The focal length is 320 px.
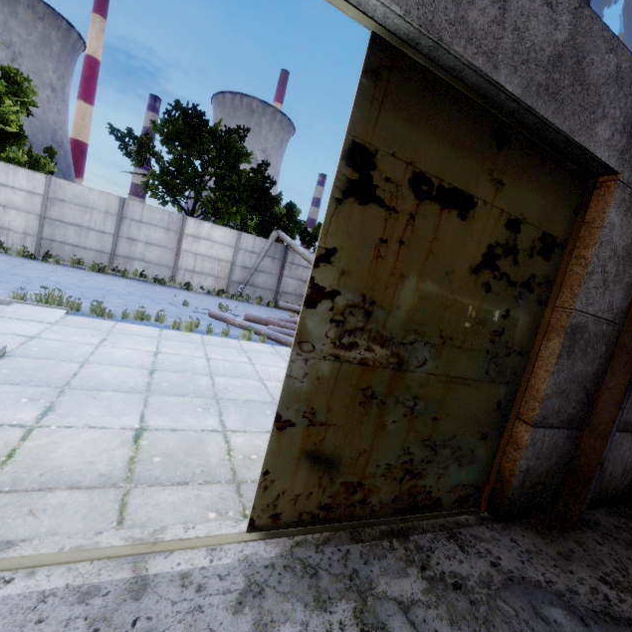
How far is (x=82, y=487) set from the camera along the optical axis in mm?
2783

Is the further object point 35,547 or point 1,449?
point 1,449

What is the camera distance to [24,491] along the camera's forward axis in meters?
2.60

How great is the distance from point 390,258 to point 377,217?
0.34 m

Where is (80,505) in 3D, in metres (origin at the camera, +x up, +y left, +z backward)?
(-1.54, 1.92, -2.61)

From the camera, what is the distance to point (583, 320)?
3.43 meters

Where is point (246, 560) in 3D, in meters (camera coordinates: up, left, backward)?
(-1.83, 0.52, -2.38)

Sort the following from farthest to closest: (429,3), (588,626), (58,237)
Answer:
(58,237)
(588,626)
(429,3)

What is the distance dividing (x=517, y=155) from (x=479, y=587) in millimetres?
3760

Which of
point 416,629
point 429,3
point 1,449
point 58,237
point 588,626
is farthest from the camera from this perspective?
point 58,237

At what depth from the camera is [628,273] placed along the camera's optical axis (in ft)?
11.7

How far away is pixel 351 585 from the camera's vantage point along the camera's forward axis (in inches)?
94.3

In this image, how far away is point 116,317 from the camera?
8243 mm

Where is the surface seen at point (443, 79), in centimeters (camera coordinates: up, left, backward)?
(182, -98, -244)

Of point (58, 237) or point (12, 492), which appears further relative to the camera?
point (58, 237)

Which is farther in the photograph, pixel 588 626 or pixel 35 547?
pixel 588 626

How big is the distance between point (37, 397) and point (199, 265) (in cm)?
1450

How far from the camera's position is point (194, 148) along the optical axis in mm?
17169

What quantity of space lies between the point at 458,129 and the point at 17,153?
71.2 ft

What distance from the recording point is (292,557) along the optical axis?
8.21ft

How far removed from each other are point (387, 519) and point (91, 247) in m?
17.8

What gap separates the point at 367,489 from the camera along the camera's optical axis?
301 cm

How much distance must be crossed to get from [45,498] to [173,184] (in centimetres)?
2000
